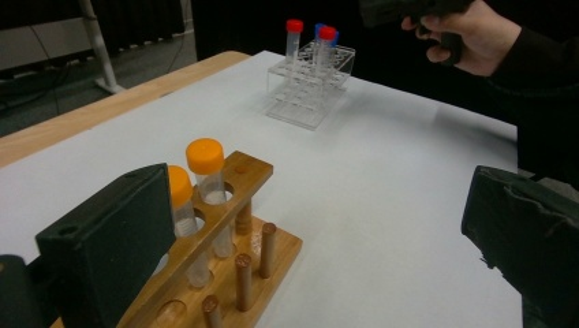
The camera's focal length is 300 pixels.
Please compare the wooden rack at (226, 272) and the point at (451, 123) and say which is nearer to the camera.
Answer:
wooden rack at (226, 272)
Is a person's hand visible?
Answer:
Yes, a hand is visible at the top right.
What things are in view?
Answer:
A wooden rack and a clear rack holding capped tubes, a white tabletop, a person's hand holding a dark object, and dark gripper jaws.
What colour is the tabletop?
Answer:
White
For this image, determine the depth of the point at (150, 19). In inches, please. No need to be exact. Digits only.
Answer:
88
